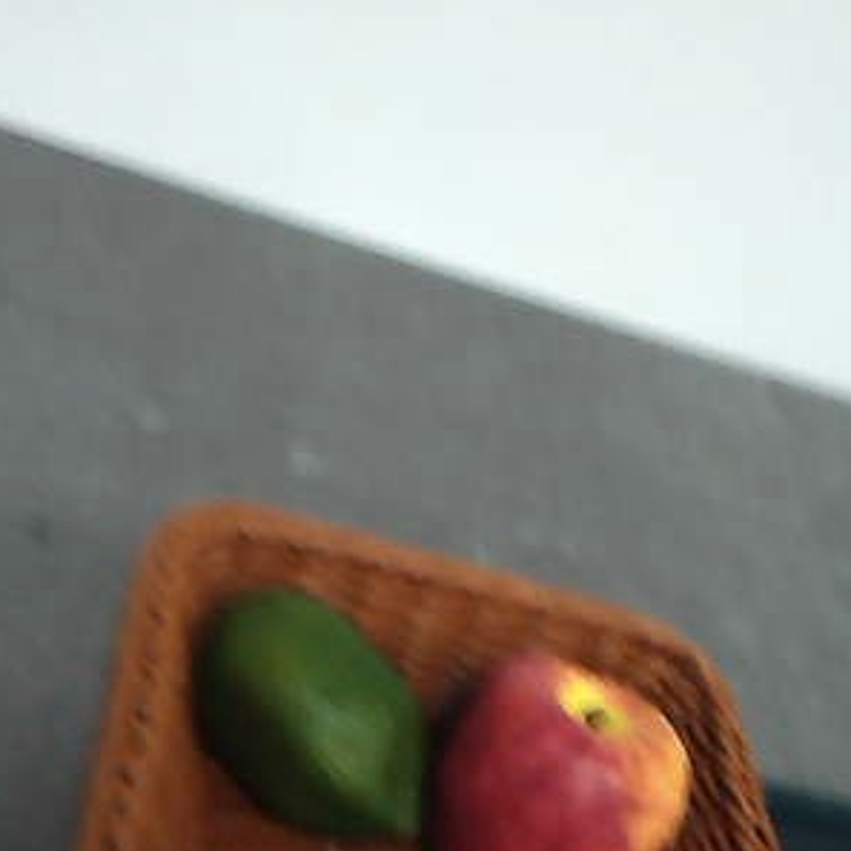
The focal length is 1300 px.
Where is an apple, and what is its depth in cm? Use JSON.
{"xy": [563, 786], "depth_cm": 35.4}
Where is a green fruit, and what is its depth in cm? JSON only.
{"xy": [313, 720], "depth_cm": 36.3}
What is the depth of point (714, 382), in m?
0.722
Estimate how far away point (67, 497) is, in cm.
47.8
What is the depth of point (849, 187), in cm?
66.7
